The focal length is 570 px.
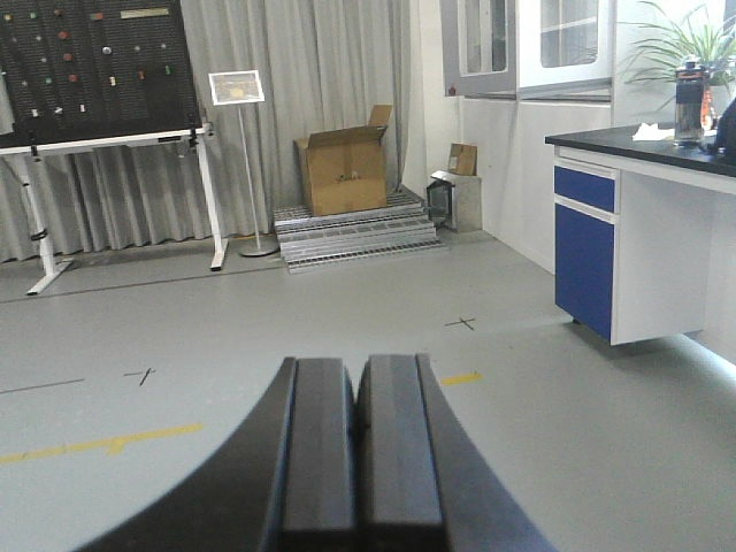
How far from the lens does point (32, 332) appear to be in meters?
2.736

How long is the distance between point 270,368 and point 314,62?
2.493m

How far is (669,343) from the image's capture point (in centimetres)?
206.5

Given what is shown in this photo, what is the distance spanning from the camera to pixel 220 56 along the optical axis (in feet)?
12.223

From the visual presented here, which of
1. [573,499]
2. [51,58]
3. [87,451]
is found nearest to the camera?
[573,499]

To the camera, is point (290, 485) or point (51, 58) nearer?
point (290, 485)

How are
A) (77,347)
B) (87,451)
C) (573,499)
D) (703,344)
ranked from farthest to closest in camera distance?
(77,347) → (703,344) → (87,451) → (573,499)

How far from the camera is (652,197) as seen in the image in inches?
70.70

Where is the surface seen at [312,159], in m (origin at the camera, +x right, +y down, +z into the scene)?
(-0.258, -0.565, 3.490)

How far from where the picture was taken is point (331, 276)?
3.116 meters

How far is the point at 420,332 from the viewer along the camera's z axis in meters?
2.358

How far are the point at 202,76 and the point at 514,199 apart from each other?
213.6 cm

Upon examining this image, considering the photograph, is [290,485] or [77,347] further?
[77,347]

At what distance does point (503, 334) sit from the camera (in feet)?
7.473

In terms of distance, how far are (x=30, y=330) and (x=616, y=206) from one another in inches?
103.88

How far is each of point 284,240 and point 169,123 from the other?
0.927 meters

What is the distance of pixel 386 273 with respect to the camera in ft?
10.171

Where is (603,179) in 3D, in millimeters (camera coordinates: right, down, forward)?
(809, -231, 1853)

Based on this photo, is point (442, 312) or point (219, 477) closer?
point (219, 477)

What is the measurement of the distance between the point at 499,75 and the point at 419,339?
4.939 ft

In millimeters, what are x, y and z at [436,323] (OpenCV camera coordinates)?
(351, 311, 2419)

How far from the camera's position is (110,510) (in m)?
1.507

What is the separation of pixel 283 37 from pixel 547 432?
312.8 centimetres
